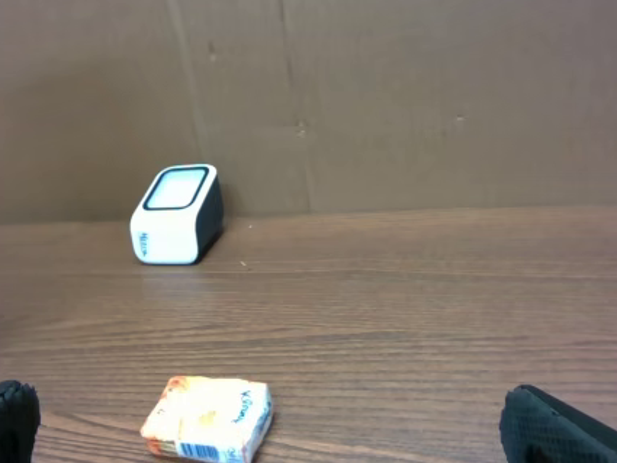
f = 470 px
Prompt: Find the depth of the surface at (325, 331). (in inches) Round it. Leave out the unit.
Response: 16

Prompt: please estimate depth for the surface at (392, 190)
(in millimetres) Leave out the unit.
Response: 625

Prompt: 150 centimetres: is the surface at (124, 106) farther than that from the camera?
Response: nope

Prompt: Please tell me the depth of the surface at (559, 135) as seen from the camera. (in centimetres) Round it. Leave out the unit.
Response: 55

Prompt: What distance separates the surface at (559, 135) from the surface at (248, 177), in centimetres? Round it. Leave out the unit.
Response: 39

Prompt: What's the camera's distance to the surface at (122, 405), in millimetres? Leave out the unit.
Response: 361

